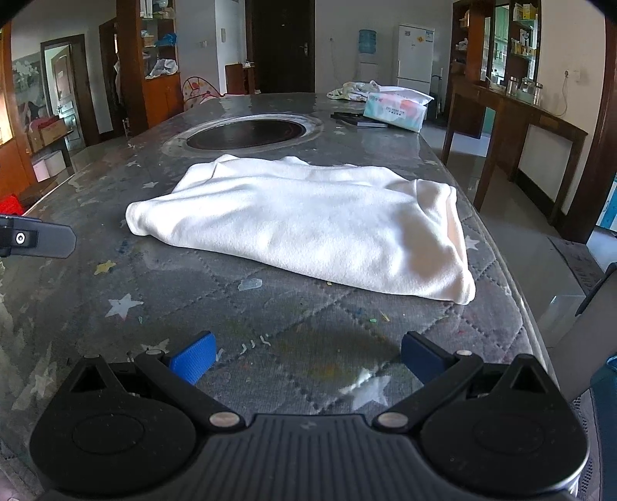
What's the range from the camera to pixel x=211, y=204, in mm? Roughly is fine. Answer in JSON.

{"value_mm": 223}

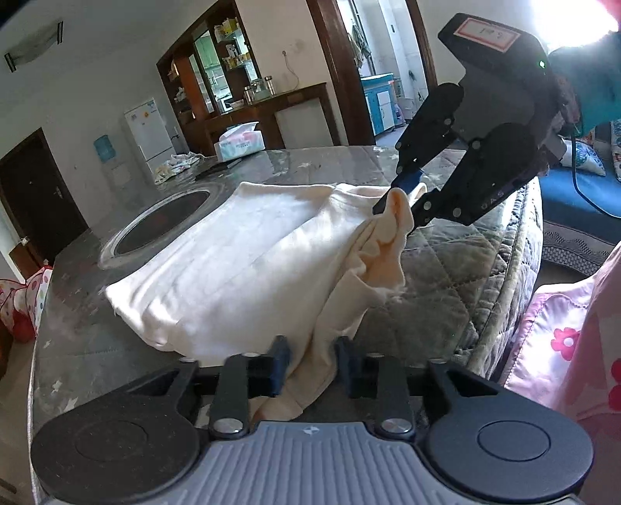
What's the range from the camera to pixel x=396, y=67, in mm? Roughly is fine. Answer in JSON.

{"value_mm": 3116}

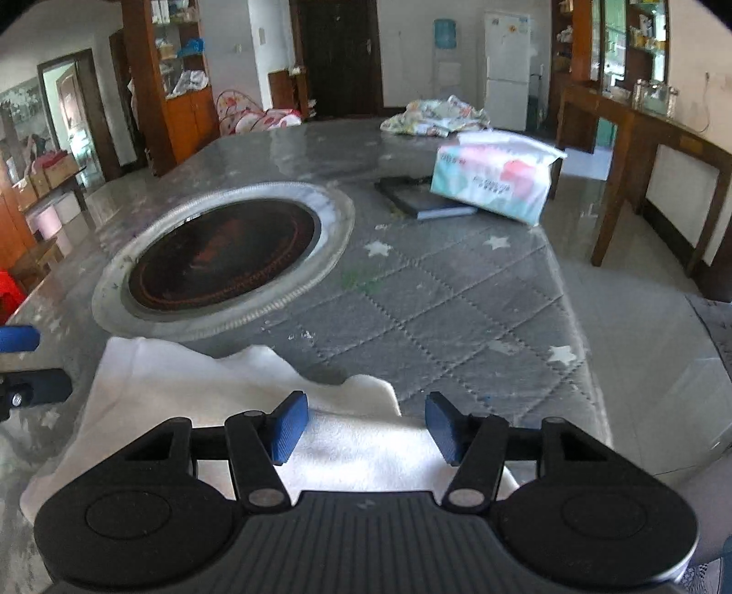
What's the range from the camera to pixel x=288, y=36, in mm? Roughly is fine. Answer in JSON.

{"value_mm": 3016}

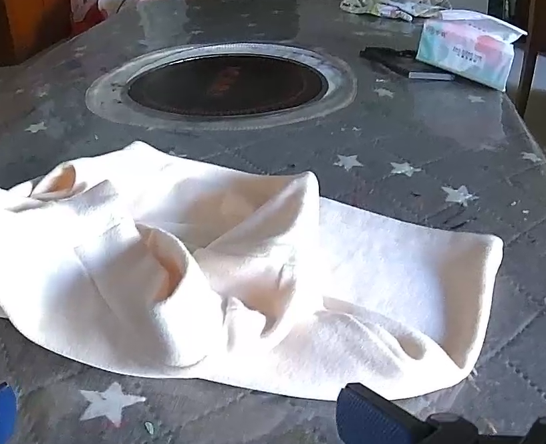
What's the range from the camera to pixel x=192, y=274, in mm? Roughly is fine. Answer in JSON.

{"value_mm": 188}

